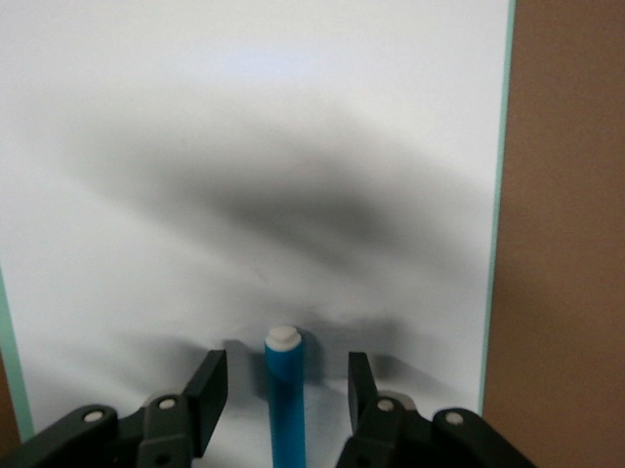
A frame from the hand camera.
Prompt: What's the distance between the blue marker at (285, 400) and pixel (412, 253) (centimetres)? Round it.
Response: Roughly 8 centimetres.

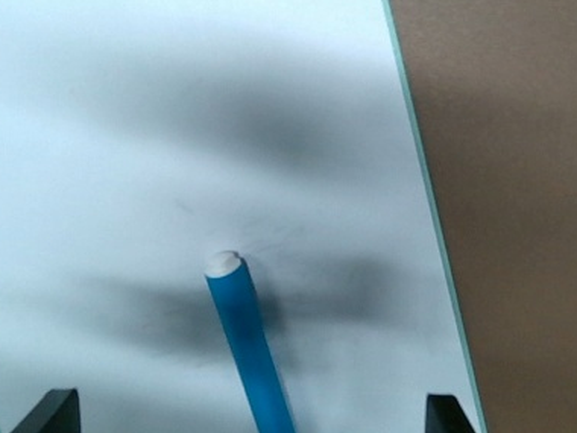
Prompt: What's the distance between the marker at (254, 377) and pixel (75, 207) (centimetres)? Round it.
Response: Roughly 10 centimetres.

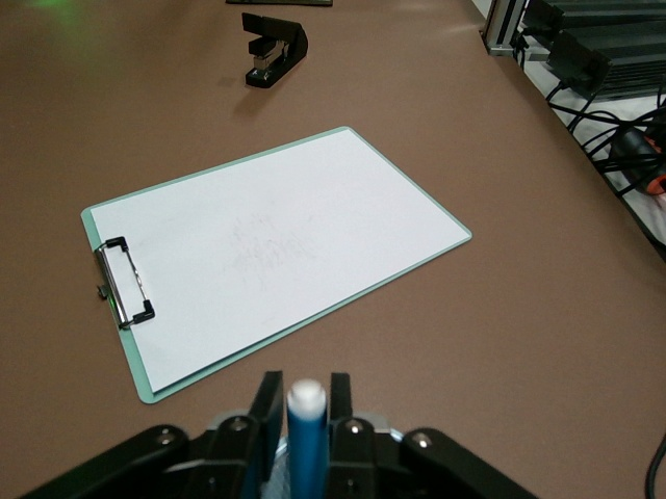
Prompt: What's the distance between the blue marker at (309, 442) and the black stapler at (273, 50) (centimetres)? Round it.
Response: Roughly 56 centimetres.

